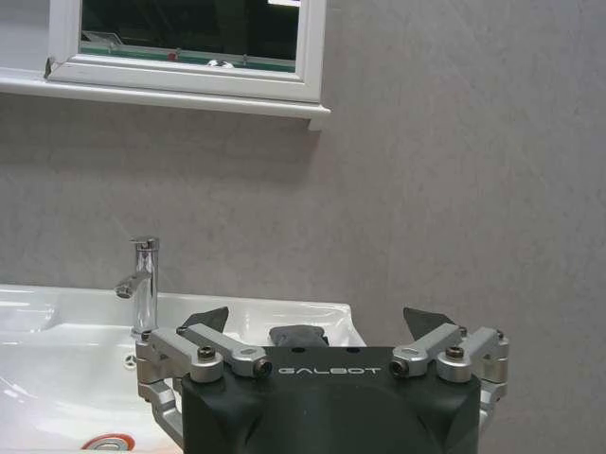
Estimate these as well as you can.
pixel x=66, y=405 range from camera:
60.1cm
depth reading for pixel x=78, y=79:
62.4cm
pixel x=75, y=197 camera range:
73.7cm
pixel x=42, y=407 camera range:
59.1cm
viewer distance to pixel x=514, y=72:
77.3cm
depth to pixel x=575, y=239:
79.4cm
